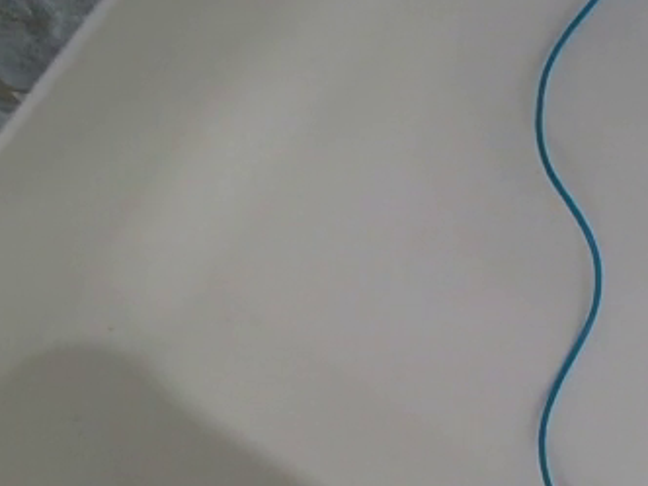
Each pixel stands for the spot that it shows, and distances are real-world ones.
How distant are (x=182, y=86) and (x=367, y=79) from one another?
5.8 centimetres

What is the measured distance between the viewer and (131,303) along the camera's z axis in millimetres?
209

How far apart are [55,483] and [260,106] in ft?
0.356

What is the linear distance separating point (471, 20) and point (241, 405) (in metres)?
0.124

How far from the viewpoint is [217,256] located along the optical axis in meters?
0.214

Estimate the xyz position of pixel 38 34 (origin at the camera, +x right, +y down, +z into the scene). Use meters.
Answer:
(-0.077, -0.056, 0.227)

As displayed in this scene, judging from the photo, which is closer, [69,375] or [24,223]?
[24,223]

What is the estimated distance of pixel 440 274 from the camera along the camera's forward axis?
21.0 cm

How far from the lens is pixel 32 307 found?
0.177 m

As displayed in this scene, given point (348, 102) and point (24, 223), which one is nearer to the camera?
point (24, 223)

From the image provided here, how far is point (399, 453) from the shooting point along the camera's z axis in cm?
20.5

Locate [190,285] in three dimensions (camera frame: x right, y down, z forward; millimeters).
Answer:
(-35, 12, 213)

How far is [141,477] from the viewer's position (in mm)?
204

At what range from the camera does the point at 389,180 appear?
0.214 m

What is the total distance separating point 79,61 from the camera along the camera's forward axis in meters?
0.142

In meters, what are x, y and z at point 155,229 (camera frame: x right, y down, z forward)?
(-0.043, -0.003, 0.207)

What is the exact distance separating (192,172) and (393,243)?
2.19 inches

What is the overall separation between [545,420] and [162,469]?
0.343 ft

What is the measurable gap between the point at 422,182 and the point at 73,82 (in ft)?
0.328

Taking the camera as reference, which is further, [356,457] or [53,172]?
[356,457]

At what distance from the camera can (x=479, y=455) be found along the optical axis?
0.204 metres
